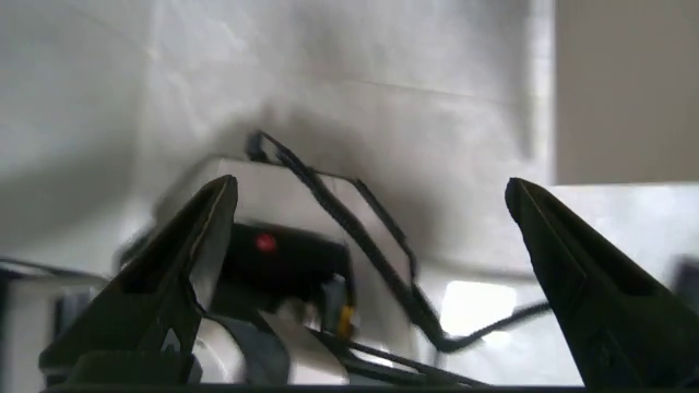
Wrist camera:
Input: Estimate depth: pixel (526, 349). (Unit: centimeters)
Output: Around 70.7 cm.
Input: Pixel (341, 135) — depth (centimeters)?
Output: Pixel (341, 135) sits about 76.8 cm away.
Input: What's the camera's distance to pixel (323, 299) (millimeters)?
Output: 524 mm or so.
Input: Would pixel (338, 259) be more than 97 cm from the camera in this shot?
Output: No
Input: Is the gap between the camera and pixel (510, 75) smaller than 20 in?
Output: No
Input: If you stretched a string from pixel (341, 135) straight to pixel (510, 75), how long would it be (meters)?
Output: About 0.359 m, straight-line.
